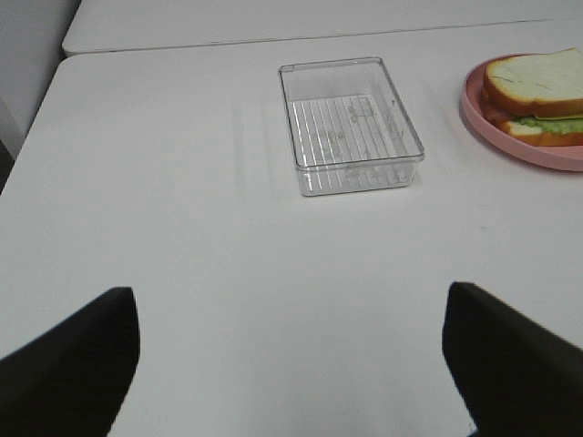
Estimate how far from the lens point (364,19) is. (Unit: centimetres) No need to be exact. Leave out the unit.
74
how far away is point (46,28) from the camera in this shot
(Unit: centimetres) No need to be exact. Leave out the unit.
67
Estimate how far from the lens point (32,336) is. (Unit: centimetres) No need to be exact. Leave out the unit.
38
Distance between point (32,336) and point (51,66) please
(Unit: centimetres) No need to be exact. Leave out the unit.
44
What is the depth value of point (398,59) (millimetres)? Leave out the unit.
658
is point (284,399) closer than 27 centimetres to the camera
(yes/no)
No.
